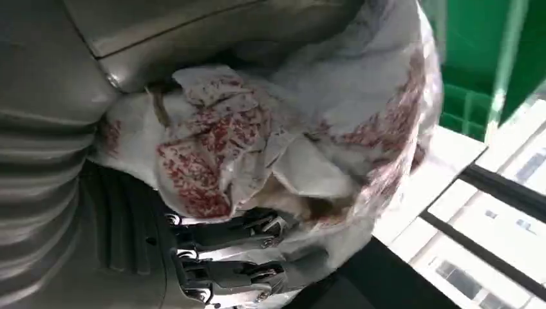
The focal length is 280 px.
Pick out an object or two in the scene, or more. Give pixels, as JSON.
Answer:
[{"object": "parcel", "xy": [289, 136]}]

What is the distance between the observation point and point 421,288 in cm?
23.6
